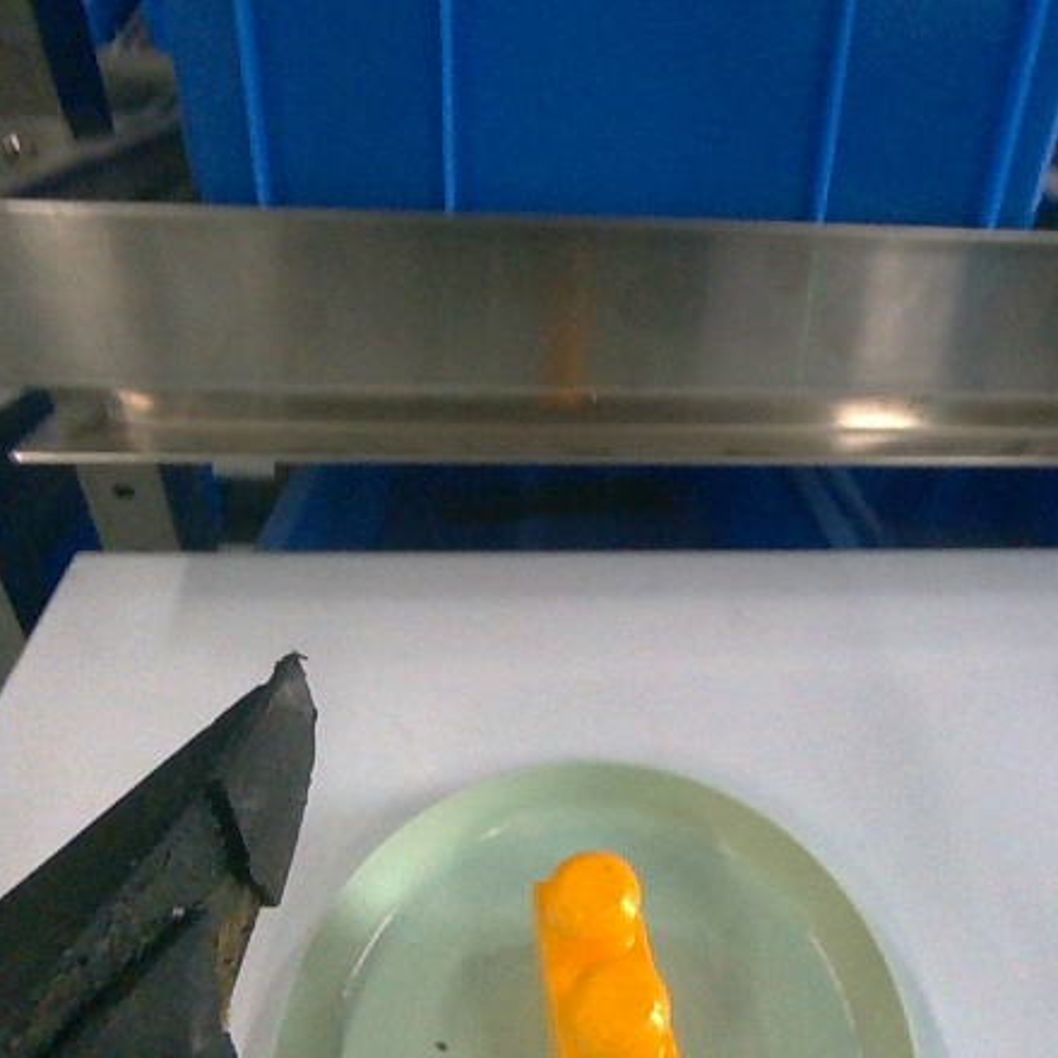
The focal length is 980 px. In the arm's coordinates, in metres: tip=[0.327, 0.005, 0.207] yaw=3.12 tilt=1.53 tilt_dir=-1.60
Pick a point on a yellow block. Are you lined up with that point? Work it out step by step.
Yellow block: at (602, 960)
Where the gripper would land if lowered vertically: below the image
Gap right in the image ≈ -0.005 m
Gap up in the image ≈ 0.077 m
Image right, in the arm's axes = (cos(yaw), sin(yaw)) = (cos(3.12), sin(3.12)) = (-1.000, 0.022)
Image up, in the arm's axes = (-sin(yaw), cos(yaw)) = (-0.022, -1.000)
Move = gap right × image right + gap up × image up = -0.005 × (-1.000, 0.022) + 0.077 × (-0.022, -1.000) = (0.003, -0.077) m
Target = tip + move = (0.327, 0.005) + (0.003, -0.077) = (0.330, -0.072) m
Length of the move = √(0.003² + (-0.077)²) = 0.077 m
Lined up (within 0.02 m)? 0.077 ≥ 0.02, so no
